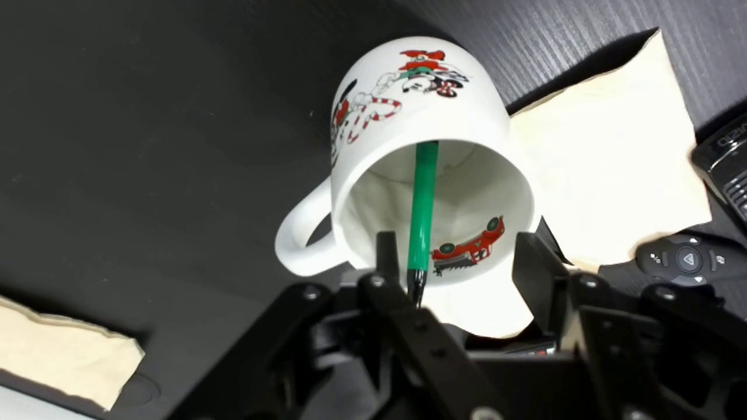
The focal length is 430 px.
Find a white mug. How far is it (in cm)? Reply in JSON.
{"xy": [475, 119], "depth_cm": 17.0}
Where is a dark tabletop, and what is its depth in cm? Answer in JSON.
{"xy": [192, 157], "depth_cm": 28.2}
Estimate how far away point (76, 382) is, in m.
0.418
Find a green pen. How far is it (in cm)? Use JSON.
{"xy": [423, 199], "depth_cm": 21.3}
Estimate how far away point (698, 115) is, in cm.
27.5
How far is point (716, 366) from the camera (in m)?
0.103
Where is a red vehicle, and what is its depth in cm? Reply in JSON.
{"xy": [473, 245], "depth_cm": 22.0}
